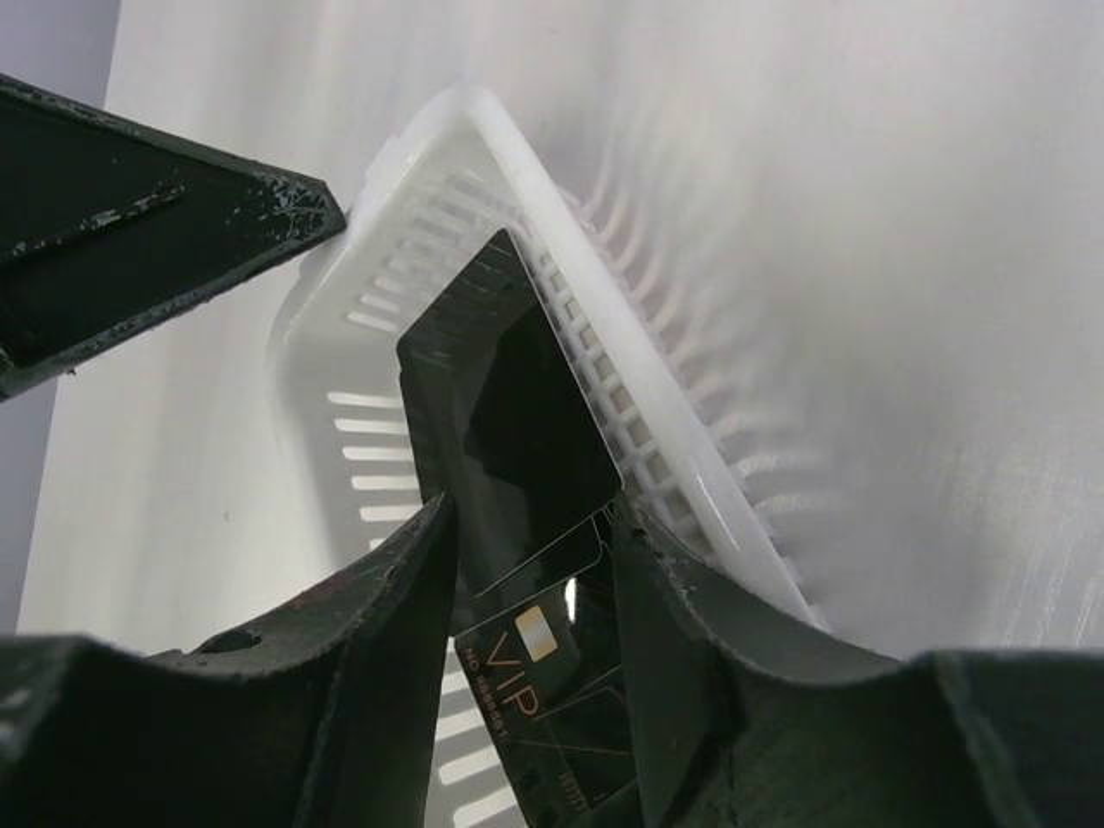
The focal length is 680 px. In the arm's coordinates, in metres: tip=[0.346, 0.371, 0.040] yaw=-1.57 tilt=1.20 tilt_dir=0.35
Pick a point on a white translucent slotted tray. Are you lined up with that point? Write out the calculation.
White translucent slotted tray: at (461, 176)
Going straight down, the gripper lands at: (557, 512)
Error right in the picture ≈ -0.015 m
Error up in the picture ≈ 0.082 m
Picture right, in the arm's axes = (cos(yaw), sin(yaw)) = (cos(-1.57), sin(-1.57)) = (0.001, -1.000)
Picture up, in the arm's axes = (-sin(yaw), cos(yaw)) = (1.000, 0.001)
Move = error right × picture right + error up × picture up = -0.015 × (0.001, -1.000) + 0.082 × (1.000, 0.001) = (0.082, 0.015) m
Goal = tip + move = (0.346, 0.371) + (0.082, 0.015) = (0.428, 0.386) m
Distance to move = √(0.082² + 0.015²) = 0.083 m
Lined up (within 0.02 m)? 0.083 ≥ 0.02, so no
